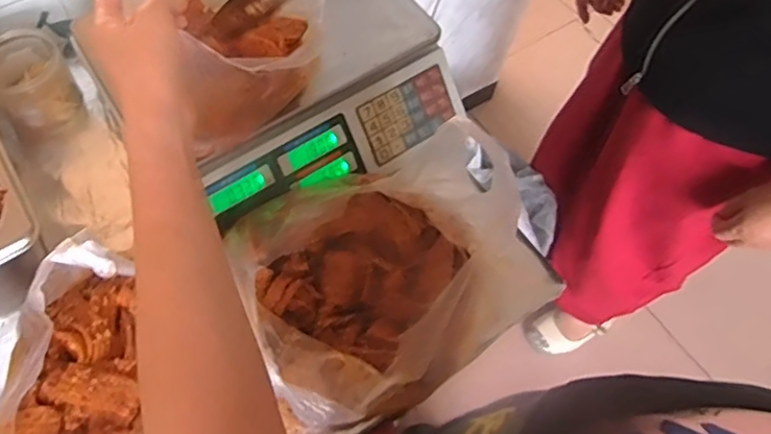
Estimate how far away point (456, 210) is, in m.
0.489
